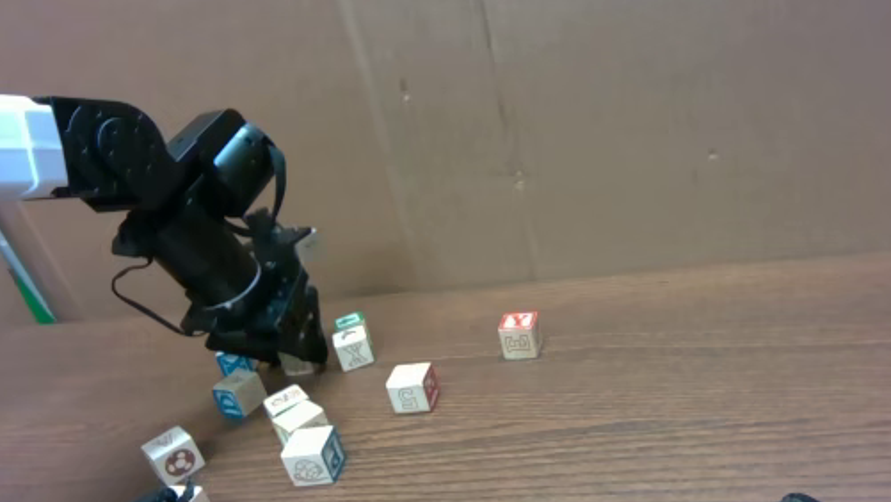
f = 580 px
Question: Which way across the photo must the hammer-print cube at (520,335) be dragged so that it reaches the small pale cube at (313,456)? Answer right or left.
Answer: left

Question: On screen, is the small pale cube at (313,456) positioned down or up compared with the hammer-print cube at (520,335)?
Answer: down

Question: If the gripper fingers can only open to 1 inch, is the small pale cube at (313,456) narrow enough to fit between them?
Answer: no

